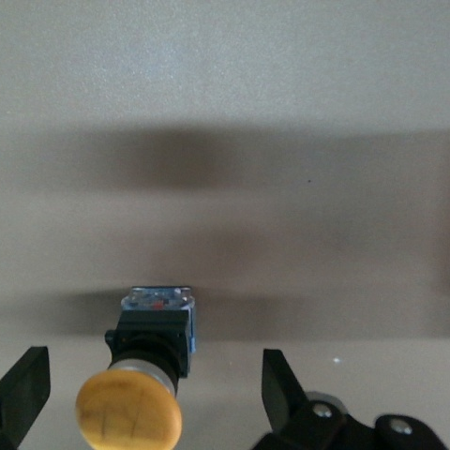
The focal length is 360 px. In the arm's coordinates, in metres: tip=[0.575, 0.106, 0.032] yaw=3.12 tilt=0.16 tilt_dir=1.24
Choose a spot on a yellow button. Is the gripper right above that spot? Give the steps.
Yellow button: at (128, 408)
Going straight down, the gripper lands at: (159, 358)
Gap right in the image ≈ -0.005 m
Gap up in the image ≈ 0.010 m (as if seen from straight overhead; perspective puts the point's pixel below the landing spot)
Image right, in the arm's axes = (cos(yaw), sin(yaw)) = (cos(3.12), sin(3.12)) = (-1.000, 0.022)
Image up, in the arm's axes = (-sin(yaw), cos(yaw)) = (-0.022, -1.000)
Move = gap right · image right + gap up · image up = -0.005 · (-1.000, 0.022) + 0.010 · (-0.022, -1.000) = (0.005, -0.010) m
New position = tip + move = (0.575, 0.106) + (0.005, -0.010) = (0.580, 0.096) m
Length of the move = √(0.005² + (-0.010)²) = 0.011 m
Lined up (within 0.02 m)? 0.011 < 0.02, so yes
